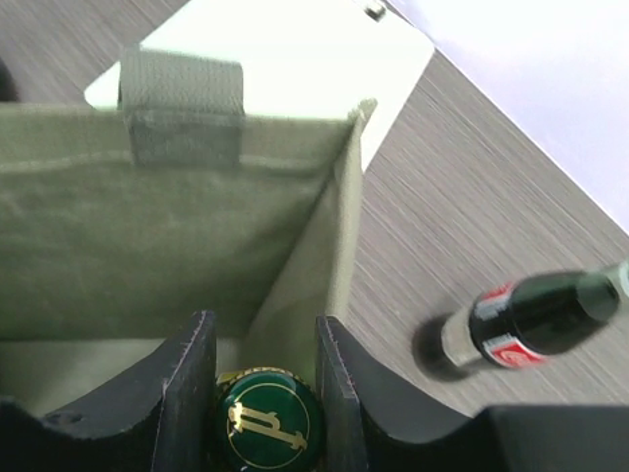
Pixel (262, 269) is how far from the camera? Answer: approximately 0.294 m
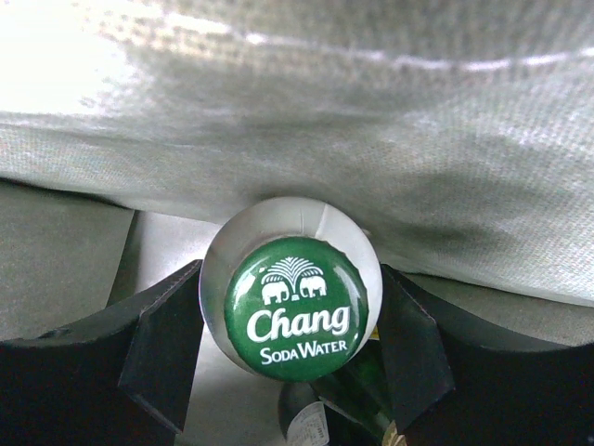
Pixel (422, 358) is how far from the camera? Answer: approximately 0.089 m
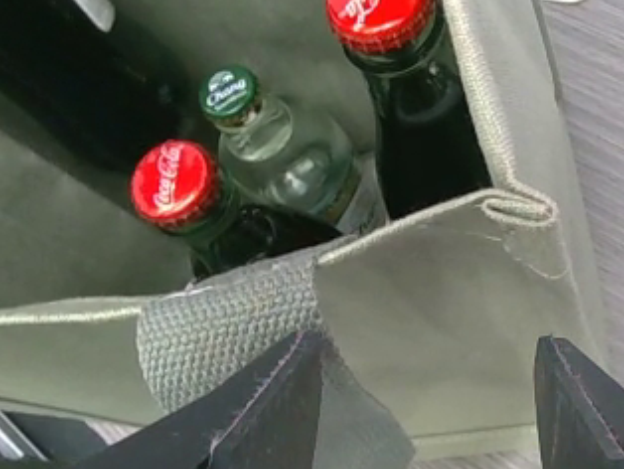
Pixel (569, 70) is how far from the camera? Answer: approximately 0.477 m
